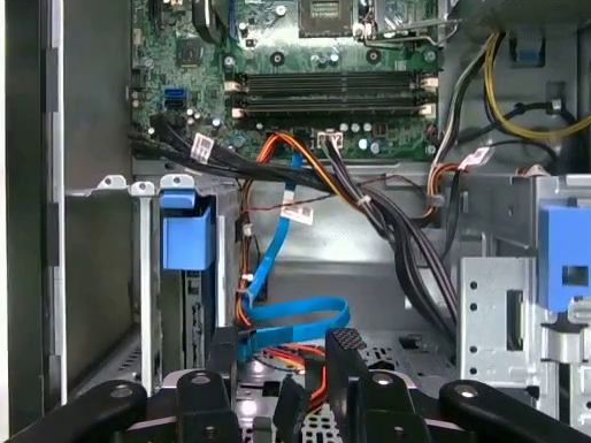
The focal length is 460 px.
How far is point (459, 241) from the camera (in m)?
0.30
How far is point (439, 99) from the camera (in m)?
0.36
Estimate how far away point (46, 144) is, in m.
0.22
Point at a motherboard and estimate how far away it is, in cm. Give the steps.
Location: (288, 6)
Opposite edges: (133, 26), (446, 26)
Size in the image = 446 - 133 = 313 px
Real size ≈ 24.9 cm
Distance = focal length × real size / size in the image = 460 × 24.9 / 313 = 36.6 cm
